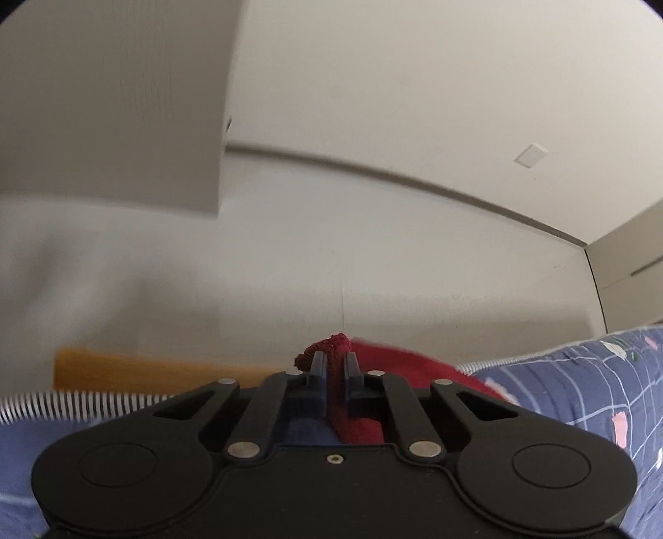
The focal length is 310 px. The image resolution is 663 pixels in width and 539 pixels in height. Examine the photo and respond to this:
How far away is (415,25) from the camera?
0.467 metres

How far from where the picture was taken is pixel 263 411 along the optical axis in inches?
2.86

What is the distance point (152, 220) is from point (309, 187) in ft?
1.413

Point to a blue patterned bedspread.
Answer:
(572,389)

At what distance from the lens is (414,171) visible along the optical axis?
2.982 feet

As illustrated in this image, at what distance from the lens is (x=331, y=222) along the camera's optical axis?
0.817 m

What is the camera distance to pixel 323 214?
81.7 cm

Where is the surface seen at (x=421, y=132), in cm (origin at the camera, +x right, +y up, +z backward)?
(23.8, 42.6, -76.2)

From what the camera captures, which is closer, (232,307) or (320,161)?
(232,307)

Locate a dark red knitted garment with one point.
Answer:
[397,365]

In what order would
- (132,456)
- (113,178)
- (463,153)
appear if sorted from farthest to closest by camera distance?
(463,153), (113,178), (132,456)

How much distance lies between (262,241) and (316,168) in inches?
11.43

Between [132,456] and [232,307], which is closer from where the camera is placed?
[132,456]

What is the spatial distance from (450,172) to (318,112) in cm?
46.5

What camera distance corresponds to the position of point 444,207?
0.981 m

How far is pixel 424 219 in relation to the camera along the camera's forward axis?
3.059 ft

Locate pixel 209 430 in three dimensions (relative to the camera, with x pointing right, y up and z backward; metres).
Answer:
(-0.030, -0.035, -0.065)

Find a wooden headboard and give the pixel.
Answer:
[145, 368]

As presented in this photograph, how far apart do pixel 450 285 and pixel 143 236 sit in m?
0.854

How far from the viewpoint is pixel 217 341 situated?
0.637 m
